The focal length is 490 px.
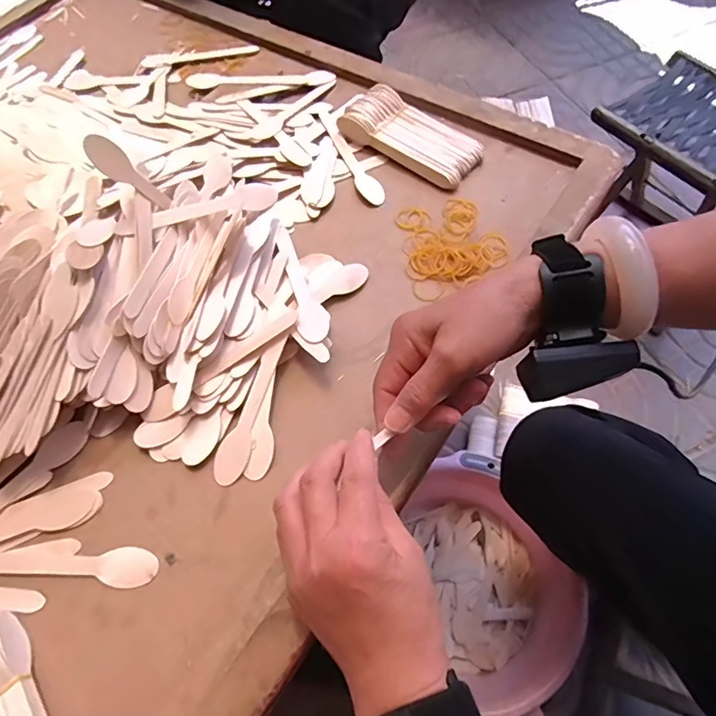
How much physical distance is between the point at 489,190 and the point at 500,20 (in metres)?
1.318

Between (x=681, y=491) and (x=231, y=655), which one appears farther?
(x=681, y=491)

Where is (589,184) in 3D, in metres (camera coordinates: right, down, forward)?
(0.245, -0.184, 0.521)

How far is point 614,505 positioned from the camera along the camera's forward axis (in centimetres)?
43.0

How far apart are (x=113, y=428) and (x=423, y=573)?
0.298 metres

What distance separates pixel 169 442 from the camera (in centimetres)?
41.7

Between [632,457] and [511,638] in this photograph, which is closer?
[632,457]

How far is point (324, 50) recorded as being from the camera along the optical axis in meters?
0.654

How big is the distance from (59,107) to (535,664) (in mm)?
970

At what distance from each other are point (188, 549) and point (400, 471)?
174 mm

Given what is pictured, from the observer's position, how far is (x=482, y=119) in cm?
57.5

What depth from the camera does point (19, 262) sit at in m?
0.430

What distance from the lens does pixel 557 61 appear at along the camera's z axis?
1416mm

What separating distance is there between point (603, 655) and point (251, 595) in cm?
58.6

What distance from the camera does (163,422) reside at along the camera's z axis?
1.379 feet

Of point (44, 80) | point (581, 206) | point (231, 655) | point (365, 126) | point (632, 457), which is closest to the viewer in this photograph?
point (231, 655)

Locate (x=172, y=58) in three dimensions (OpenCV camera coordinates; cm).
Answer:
(-25.6, -41.4, 68.0)

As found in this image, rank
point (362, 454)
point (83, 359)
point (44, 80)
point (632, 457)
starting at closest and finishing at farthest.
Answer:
1. point (362, 454)
2. point (83, 359)
3. point (632, 457)
4. point (44, 80)

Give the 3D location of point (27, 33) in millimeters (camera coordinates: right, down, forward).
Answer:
(-506, -497, 752)

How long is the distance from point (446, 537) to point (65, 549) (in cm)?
55.3

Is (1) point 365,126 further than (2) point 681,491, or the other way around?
(1) point 365,126

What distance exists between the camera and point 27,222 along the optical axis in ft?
1.503

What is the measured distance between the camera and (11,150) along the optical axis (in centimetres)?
54.3
